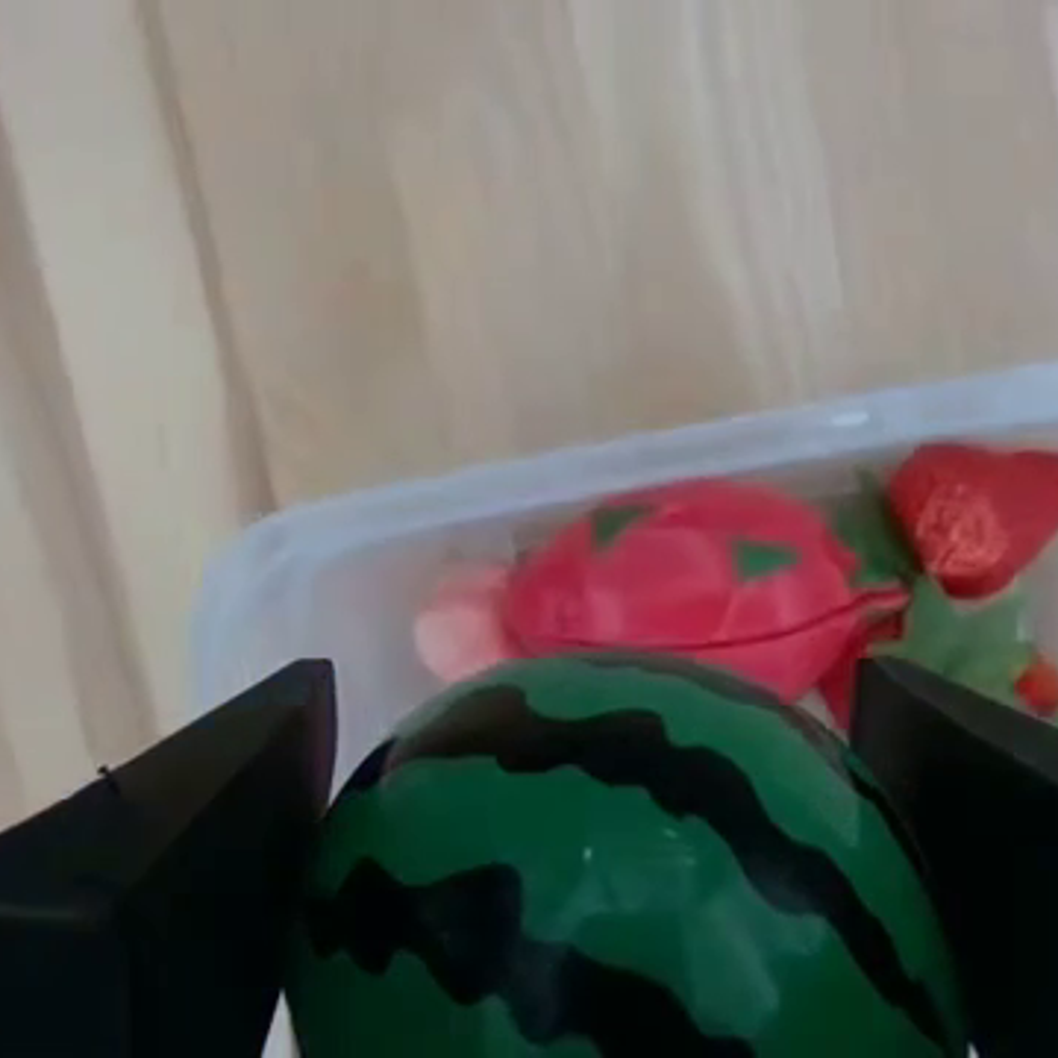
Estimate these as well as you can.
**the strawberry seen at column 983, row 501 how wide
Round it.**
3 centimetres

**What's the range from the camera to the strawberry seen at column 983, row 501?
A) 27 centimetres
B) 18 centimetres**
B) 18 centimetres

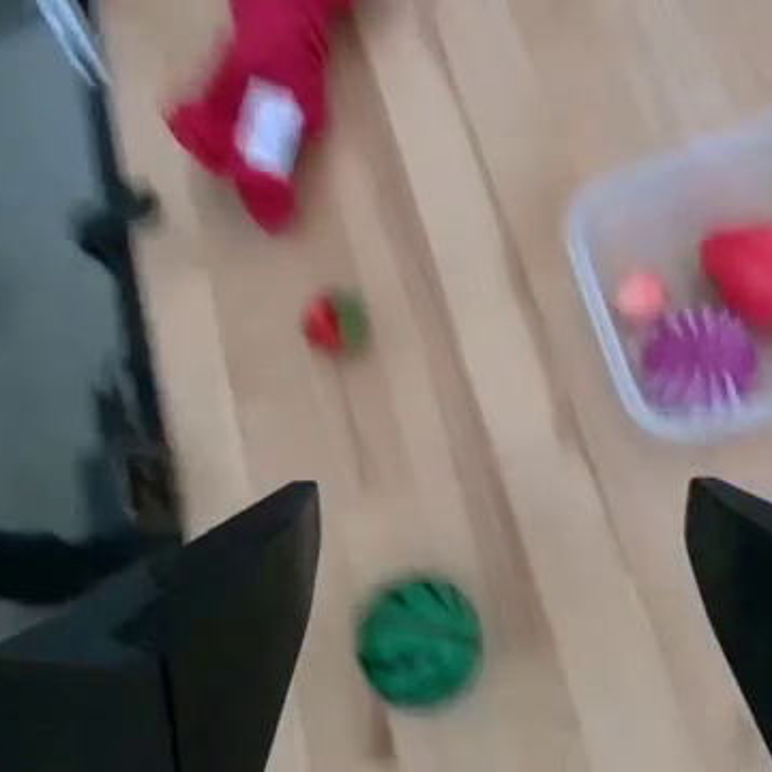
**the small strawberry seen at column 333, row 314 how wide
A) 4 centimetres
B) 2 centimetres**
A) 4 centimetres

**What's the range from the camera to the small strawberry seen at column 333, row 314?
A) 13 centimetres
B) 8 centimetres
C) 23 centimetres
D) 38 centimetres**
D) 38 centimetres

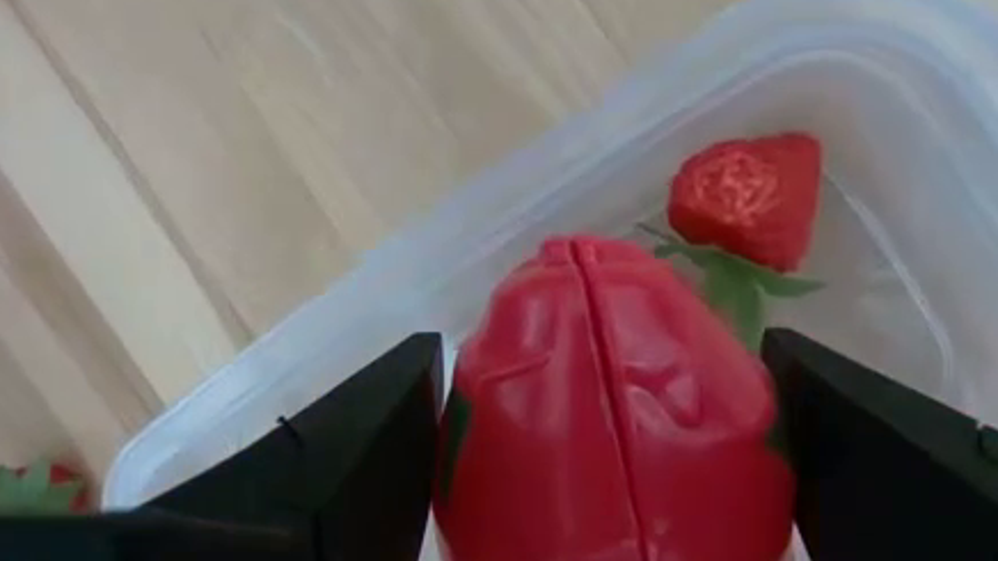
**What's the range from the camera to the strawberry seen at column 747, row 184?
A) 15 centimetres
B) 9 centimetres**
A) 15 centimetres

